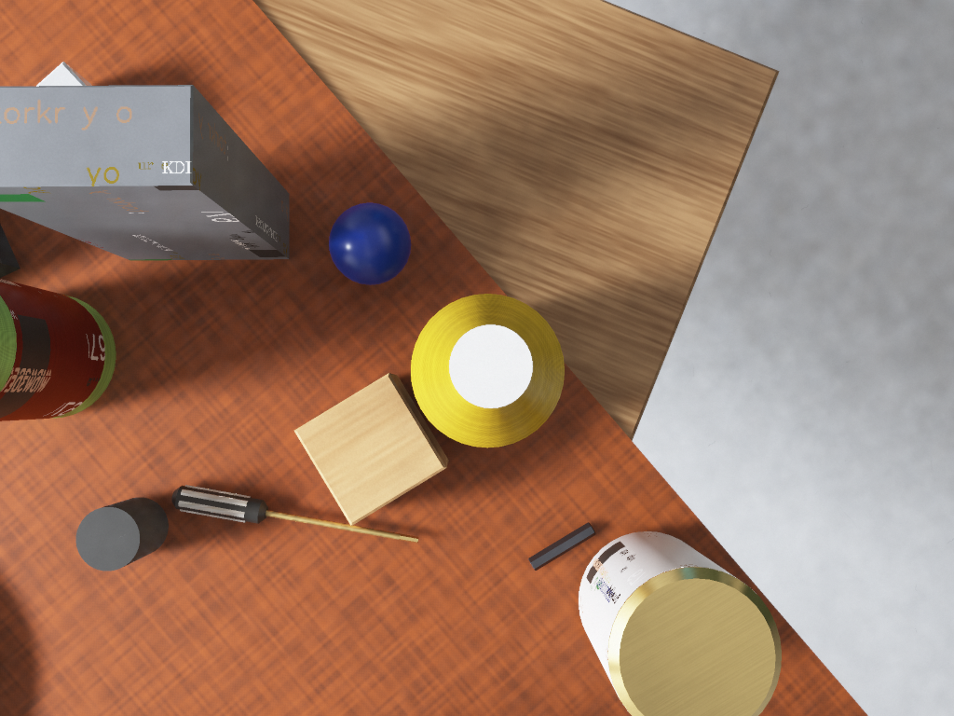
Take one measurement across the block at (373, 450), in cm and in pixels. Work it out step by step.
Actual span ≈ 5.4 cm
Edge pixels: (343, 400), (401, 495)
Span in pixels = √((401 - 343)² + (495 - 400)²) = 111 px
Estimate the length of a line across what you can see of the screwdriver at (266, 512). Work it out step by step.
Actual span ≈ 13.1 cm
Edge pixels: (173, 496), (418, 540)
Span in pixels = √((418 - 173)² + (540 - 496)²) = 249 px
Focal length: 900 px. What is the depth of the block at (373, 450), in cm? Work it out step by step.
Distance = focal length × actual span / span in pixels = 900 × 5.4 / 111 = 43.8 cm
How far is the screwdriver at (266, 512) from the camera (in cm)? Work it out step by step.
Distance = focal length × actual span / span in pixels = 900 × 13.1 / 249 = 47.3 cm
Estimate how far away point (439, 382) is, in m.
0.354
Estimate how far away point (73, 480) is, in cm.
48.8
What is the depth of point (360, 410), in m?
0.438
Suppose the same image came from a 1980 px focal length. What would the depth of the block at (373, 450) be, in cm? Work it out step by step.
Distance = focal length × actual span / span in pixels = 1980 × 5.4 / 111 = 96.3 cm
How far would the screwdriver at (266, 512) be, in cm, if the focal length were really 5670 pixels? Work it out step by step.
Distance = focal length × actual span / span in pixels = 5670 × 13.1 / 249 = 298.3 cm
